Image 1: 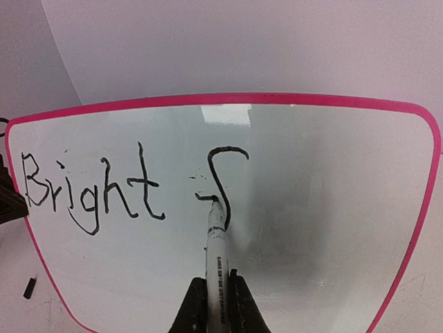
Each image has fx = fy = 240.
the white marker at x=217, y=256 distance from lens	9.4 cm
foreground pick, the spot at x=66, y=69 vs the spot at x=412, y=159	the spot at x=412, y=159
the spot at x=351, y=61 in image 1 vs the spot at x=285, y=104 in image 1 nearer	the spot at x=285, y=104 in image 1
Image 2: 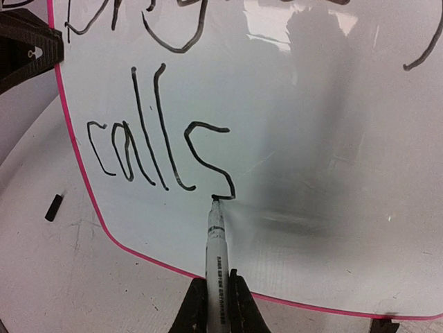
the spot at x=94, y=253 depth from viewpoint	25.0 cm
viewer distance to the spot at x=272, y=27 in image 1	40.1 cm
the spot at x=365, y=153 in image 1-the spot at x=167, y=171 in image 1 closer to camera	the spot at x=365, y=153 in image 1
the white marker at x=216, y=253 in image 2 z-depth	9.6 cm
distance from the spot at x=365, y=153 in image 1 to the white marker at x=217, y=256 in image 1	9.2 cm
